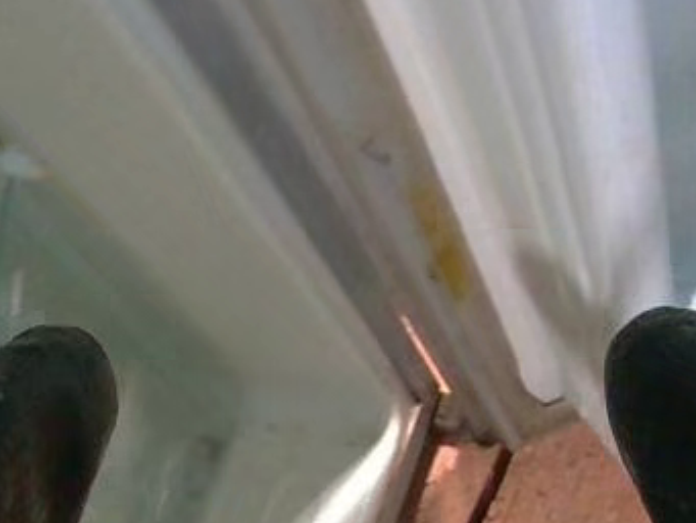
So how far away from us is the point at (x=237, y=442) in this picture in cm? Answer: 41.4
The point at (x=331, y=188) and the point at (x=594, y=519): distance in cm? Answer: 20.7
Please compute the straight-line distance between the point at (x=631, y=444) and the point at (x=425, y=244). [cm] Answer: 19.7
How far into the scene is the point at (x=594, y=519), counting from the camera in cm? Answer: 37.4
From this vantage point, how far off is the point at (x=166, y=470) in cm? Answer: 40.8
quick check: the point at (x=421, y=450) or the point at (x=331, y=188) closer to cam? Answer: point at (x=331, y=188)
